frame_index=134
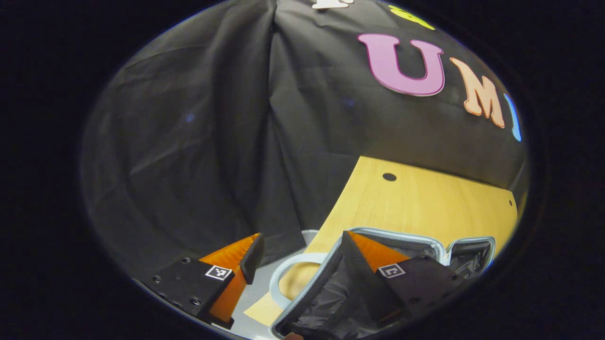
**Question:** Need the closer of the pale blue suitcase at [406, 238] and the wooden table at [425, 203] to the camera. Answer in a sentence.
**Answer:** The pale blue suitcase is the nearer one.

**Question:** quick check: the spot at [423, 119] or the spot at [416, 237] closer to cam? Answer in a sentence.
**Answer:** That's the spot at [416, 237].

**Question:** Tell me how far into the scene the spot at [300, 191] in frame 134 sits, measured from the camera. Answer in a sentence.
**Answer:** It's 862 mm away.

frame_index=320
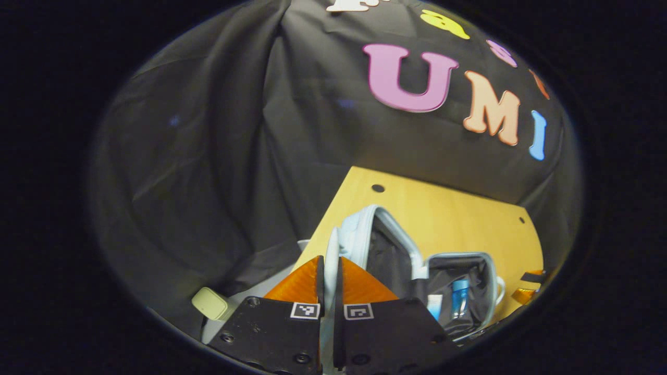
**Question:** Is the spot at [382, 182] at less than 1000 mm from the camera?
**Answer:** Yes.

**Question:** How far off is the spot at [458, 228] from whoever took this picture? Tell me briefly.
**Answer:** Maybe 448 mm.

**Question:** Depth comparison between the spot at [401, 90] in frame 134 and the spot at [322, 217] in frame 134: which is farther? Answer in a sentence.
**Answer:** The spot at [322, 217] in frame 134 is farther.

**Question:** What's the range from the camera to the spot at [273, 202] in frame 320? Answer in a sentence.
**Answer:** The spot at [273, 202] in frame 320 sits about 796 mm away.

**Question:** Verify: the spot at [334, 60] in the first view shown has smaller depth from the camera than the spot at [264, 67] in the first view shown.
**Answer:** Yes.

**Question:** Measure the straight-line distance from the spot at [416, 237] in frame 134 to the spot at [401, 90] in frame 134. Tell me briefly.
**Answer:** Around 504 mm.

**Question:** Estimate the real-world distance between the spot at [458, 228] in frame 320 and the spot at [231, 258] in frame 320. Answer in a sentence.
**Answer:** I'd say 969 mm.

